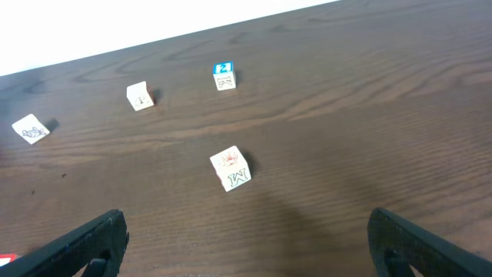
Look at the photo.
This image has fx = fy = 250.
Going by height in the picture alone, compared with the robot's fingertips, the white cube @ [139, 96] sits higher.
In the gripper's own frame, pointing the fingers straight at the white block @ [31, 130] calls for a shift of 32.1 centimeters left and 7.4 centimeters down.
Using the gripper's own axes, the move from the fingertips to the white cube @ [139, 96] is 16.0 centimeters left, 2.9 centimeters down and 29.5 centimeters forward.
